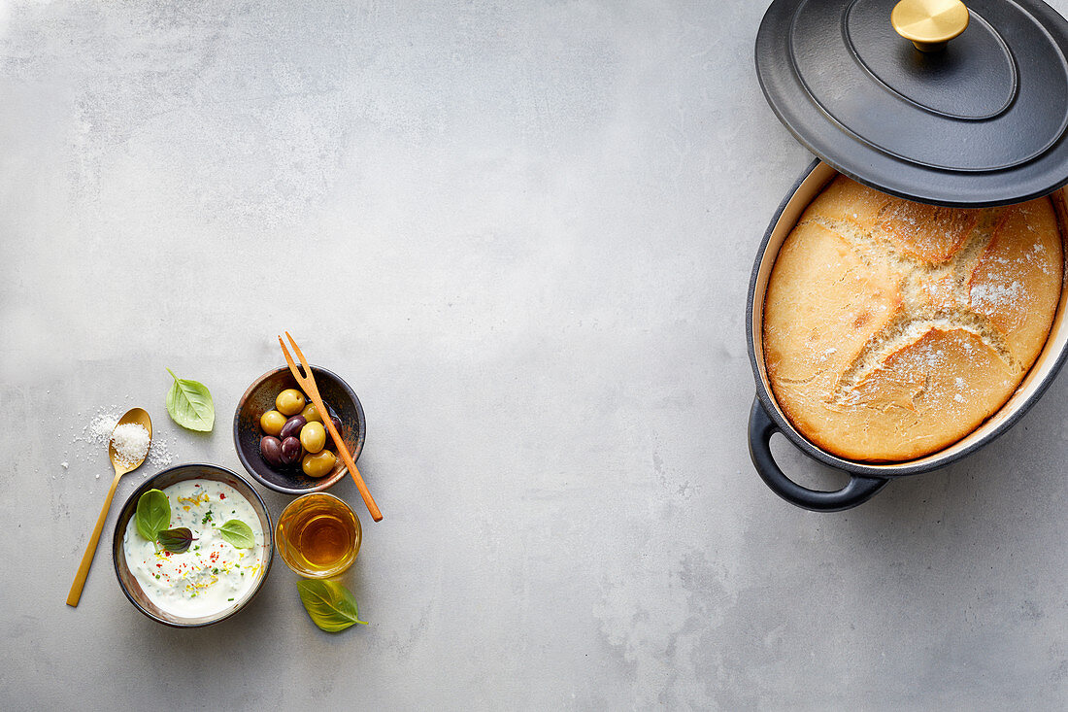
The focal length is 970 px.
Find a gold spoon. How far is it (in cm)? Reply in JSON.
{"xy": [104, 513], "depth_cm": 67.6}
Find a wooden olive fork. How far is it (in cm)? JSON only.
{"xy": [327, 422], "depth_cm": 64.6}
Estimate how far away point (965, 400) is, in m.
0.583
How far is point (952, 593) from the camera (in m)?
0.673
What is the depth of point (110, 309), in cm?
69.8
